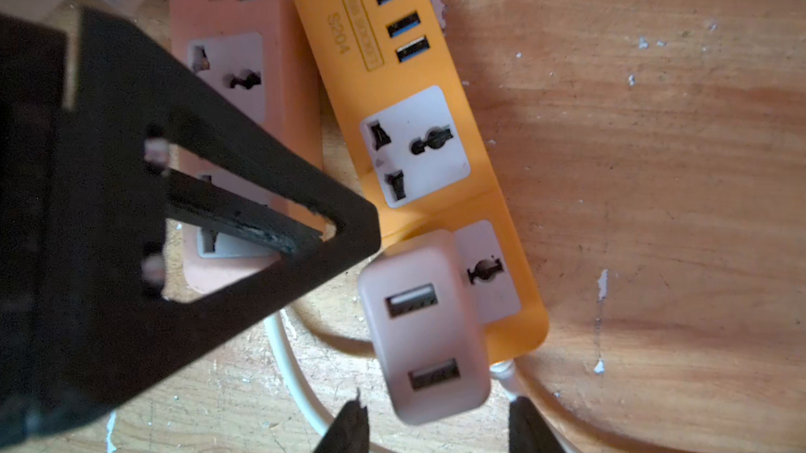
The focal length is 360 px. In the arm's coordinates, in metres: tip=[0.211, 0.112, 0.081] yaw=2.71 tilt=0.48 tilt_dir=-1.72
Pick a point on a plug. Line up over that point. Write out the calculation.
Plug: at (427, 328)
Spot straight below the gripper: (444, 398)
Error right in the picture ~ -0.006 m
Error up in the picture ~ 0.019 m
Picture right, in the arm's axes = (cos(yaw), sin(yaw)) = (cos(2.71), sin(2.71)) = (-0.908, 0.418)
Picture up, in the arm's axes = (-sin(yaw), cos(yaw)) = (-0.418, -0.908)
Move = error right * picture right + error up * picture up = -0.006 * (-0.908, 0.418) + 0.019 * (-0.418, -0.908) = (-0.002, -0.020) m
New position = tip + move = (0.211, 0.112) + (-0.002, -0.020) = (0.209, 0.092) m
Distance to move = sqrt((-0.002)**2 + (-0.020)**2) = 0.02010 m
Lined up before the move (within 0.02 m)? 0.02010 >= 0.02, so no
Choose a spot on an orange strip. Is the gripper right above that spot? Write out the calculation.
Orange strip: at (339, 83)
Spot straight below the gripper: (444, 398)
Error right in the picture ~ -0.045 m
Error up in the picture ~ 0.097 m
Picture right, in the arm's axes = (cos(yaw), sin(yaw)) = (cos(2.71), sin(2.71)) = (-0.908, 0.418)
Picture up, in the arm's axes = (-sin(yaw), cos(yaw)) = (-0.418, -0.908)
Move = error right * picture right + error up * picture up = -0.045 * (-0.908, 0.418) + 0.097 * (-0.418, -0.908) = (0.000, -0.107) m
New position = tip + move = (0.211, 0.112) + (0.000, -0.107) = (0.211, 0.005) m
Distance to move = sqrt(0.000**2 + (-0.107)**2) = 0.107 m
Lined up (within 0.02 m)? 0.107 >= 0.02, so no
